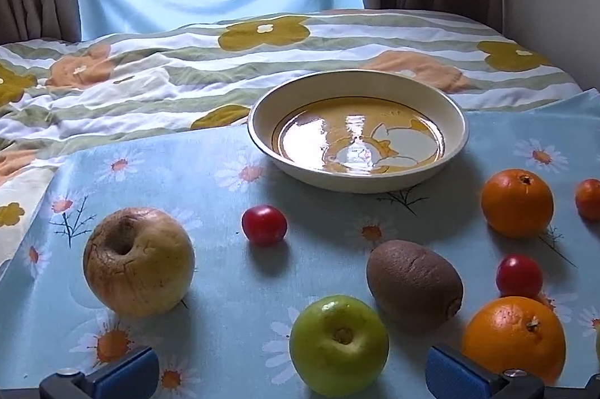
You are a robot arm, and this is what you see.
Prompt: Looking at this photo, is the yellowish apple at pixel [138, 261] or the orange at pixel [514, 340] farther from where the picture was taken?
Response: yellowish apple

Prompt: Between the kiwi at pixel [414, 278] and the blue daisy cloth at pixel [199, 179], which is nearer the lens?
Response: kiwi

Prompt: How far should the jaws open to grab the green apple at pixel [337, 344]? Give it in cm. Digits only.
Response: 5.0

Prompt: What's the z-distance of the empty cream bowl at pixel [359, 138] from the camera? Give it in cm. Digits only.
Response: 37.9

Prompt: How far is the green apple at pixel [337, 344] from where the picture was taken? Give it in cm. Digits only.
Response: 19.6

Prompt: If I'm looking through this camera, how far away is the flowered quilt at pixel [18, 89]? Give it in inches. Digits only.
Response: 37.9

